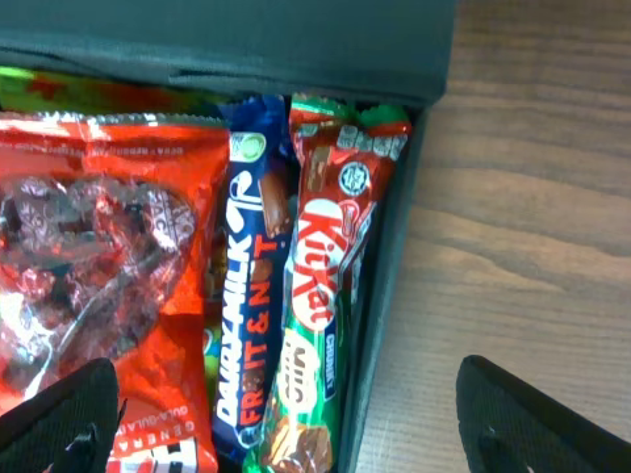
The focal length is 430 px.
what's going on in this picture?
a camera between two dark gripper tips looks down at a dark box holding a red see-through snack bag and some wrapped chocolate bars, sitting on a brown wood-grain surface.
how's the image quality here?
it's a bit soft and grainy, but bright enough to read the bigger lettering, with some glare on the shiny wrappers.
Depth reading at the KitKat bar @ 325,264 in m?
0.130 m.
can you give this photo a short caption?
snacks and chocolate bars packed in a dark box on a wooden surface.
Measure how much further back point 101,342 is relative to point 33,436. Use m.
0.081 m.
